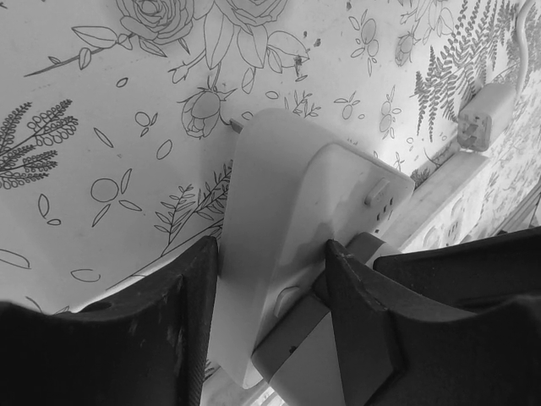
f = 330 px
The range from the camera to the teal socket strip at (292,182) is 10.7 cm.
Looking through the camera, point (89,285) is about 12.6 cm away.
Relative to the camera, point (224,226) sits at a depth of 13.4 cm.
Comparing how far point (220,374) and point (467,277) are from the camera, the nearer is point (467,277).
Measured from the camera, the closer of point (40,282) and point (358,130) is point (40,282).
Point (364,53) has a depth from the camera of 17.9 cm.
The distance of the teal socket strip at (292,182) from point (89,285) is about 8.7 cm.
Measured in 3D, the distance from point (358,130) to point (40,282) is 17.5 cm.
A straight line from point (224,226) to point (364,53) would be 12.3 cm long.
